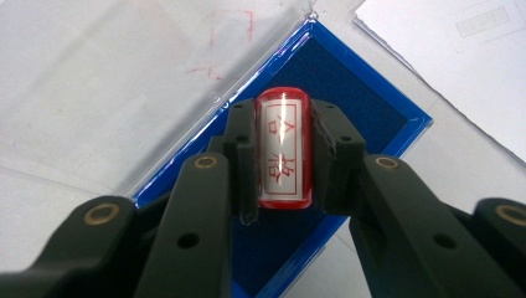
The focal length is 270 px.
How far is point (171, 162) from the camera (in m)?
0.13
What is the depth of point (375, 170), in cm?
7.6
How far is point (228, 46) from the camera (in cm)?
15.7
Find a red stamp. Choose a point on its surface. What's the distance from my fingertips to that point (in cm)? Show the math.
Where the fingertips would meet: at (274, 137), depth ~ 10.8 cm
Red stamp: at (283, 149), depth ~ 10.3 cm
Forward = object depth - fingertip depth = 10.3 - 10.8 = -0.5 cm
Right of the fingertips ~ 0.3 cm
Down from the fingertips ~ 0.5 cm
Distance = sqrt(forward**2 + right**2 + down**2) = sqrt((-0.5)**2 + 0.3**2 + 0.5**2) = 0.8 cm
